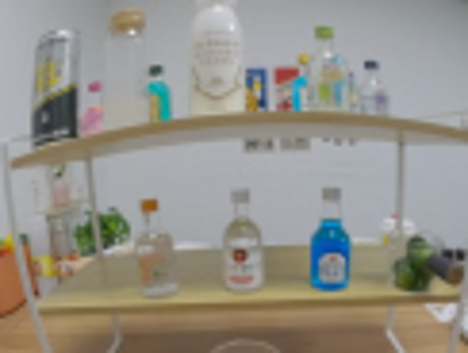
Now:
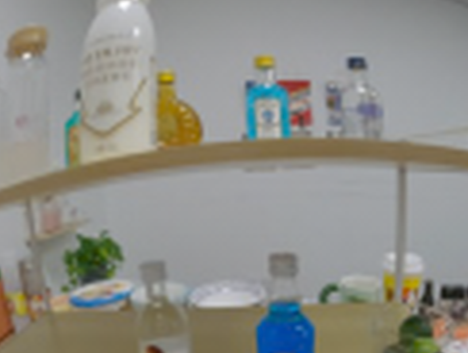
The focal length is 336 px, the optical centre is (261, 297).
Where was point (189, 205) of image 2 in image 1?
[190, 183]
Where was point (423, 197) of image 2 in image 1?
[413, 179]
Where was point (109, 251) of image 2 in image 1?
[117, 225]
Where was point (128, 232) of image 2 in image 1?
[130, 210]
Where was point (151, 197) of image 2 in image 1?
[153, 176]
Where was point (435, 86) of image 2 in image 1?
[426, 75]
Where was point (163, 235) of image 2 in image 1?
[164, 213]
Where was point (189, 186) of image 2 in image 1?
[191, 165]
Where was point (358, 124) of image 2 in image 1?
[372, 107]
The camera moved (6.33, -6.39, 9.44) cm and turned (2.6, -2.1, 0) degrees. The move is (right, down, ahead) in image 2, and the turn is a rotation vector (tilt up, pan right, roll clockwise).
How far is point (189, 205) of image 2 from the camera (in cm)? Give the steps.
Same point in image 1: (190, 183)
Lens distortion: too large to triangulate
Estimated depth ≈ 193.9 cm
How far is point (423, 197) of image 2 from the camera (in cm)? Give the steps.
Same point in image 1: (413, 179)
Lens distortion: too large to triangulate
Estimated depth ≈ 186.4 cm
